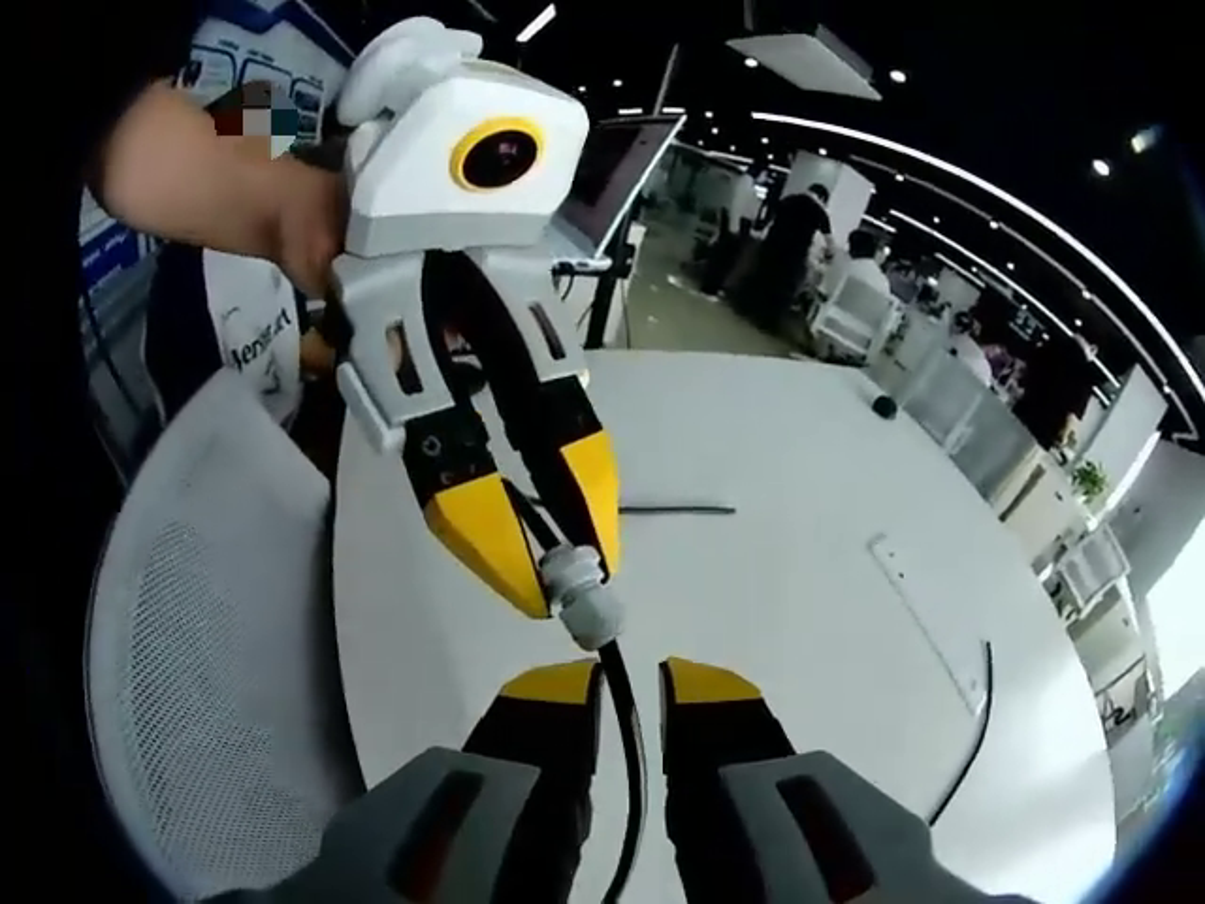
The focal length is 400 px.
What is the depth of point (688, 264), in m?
3.984
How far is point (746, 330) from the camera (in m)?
3.010
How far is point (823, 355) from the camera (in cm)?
251.1
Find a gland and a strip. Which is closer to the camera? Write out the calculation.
Gland: pixel (578, 582), depth: about 11.1 cm
Strip: pixel (923, 594), depth: about 39.2 cm
Depths: 11.1 < 39.2
Closer: gland
